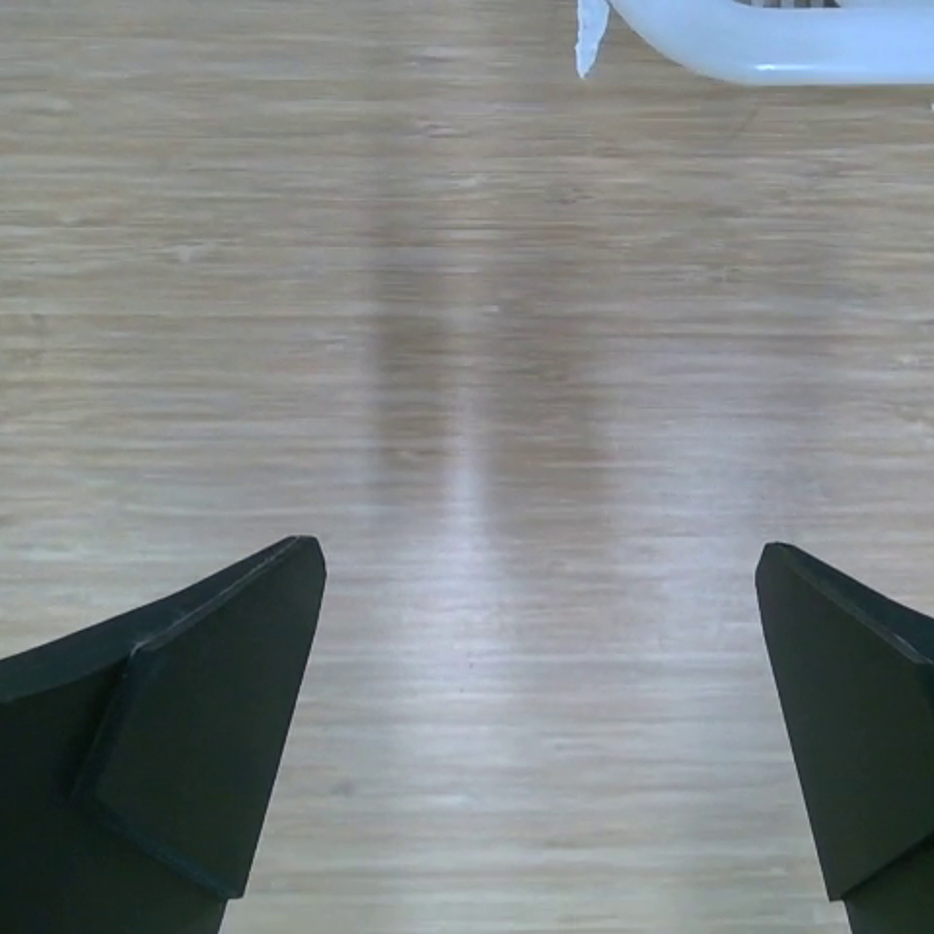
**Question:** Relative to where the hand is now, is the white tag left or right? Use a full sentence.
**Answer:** The lateral correction needed for the white tag is to the right.

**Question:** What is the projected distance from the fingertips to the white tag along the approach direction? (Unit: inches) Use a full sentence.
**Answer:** The remaining forward travel before the fingers are even with the white tag is 7.1 inches.

